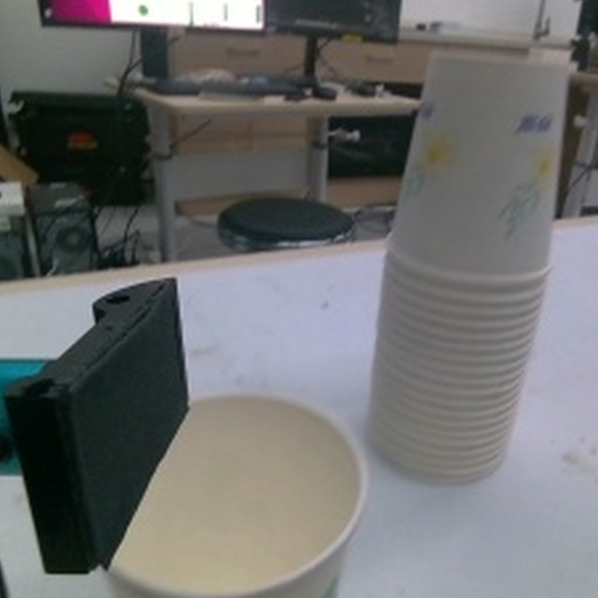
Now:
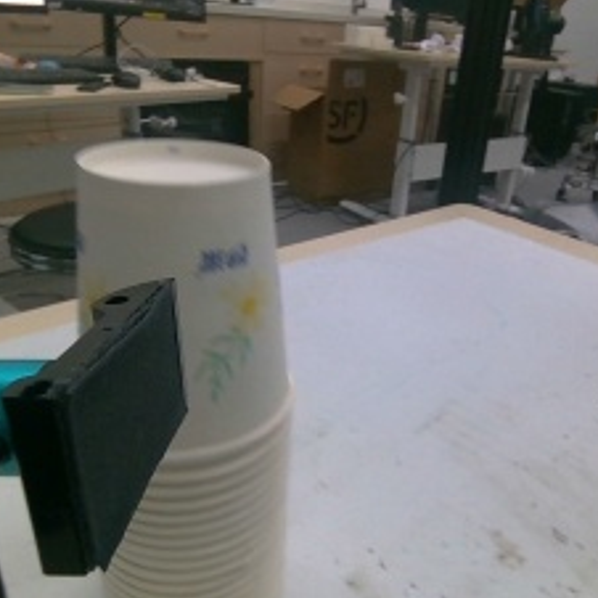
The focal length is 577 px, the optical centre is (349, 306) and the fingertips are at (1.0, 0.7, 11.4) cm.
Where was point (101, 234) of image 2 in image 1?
[446, 105]
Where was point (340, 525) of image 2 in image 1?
[552, 419]
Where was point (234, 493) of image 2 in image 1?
[504, 323]
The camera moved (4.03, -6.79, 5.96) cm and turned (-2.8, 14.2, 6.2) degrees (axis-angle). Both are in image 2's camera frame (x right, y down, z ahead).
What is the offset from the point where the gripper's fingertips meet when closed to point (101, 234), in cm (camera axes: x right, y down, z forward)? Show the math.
Same point in image 1: (446, 105)
Lens distortion: small
With the camera's turn undone = (446, 105) rotated by (2.8, -14.2, -6.2) degrees = (279, 72)
Shift in x = 279 - 101 = 178 px
Pixels from centre = 279 - 349 = -70 px
Depth = (focal length * move right - pixels from centre * move ahead) / shift = (577 * 4.03 - (-70) * 5.96) / 178 = (2325.31 - (-417.2)) / 178 = 2742.51 / 178 = 15.4 cm
Right of the camera = (x - centre x) * depth / focal length = (101 - 349) * 15.4 / 577 = -6.6 cm
Down from the camera = (y - centre y) * depth / focal length = (234 - 306) * 15.4 / 577 = -1.9 cm
From the fingertips = (right, down, depth) - fingertips = (-6.6, -1.9, 15.4) - (1.0, 0.7, 11.4) = (-7.6, -2.6, 4.0) cm
Between the fingers? no
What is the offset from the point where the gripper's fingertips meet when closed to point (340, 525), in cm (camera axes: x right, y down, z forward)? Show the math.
Same point in image 1: (552, 419)
Lens distortion: small
With the camera's turn undone = (552, 419) rotated by (2.8, -14.2, -6.2) degrees = (409, 371)
Shift in y = 371 - 525 = -154 px
Pixels from centre = 371 - 306 = 65 px
Depth = (focal length * move down - pixels from centre * move ahead) / shift = (577 * (-6.79) - 65 * 5.96) / (-154) = (-3917.83 - 387.4) / (-154) = -4305.23 / (-154) = 28.0 cm
Right of the camera = (x - centre x) * depth / focal length = (340 - 349) * 28.0 / 577 = -0.4 cm
Down from the camera = (y - centre y) * depth / focal length = (525 - 306) * 28.0 / 577 = 10.6 cm
From the fingertips = (right, down, depth) - fingertips = (-0.4, 10.6, 28.0) - (1.0, 0.7, 11.4) = (-1.4, 9.9, 16.6) cm
Between the fingers? no
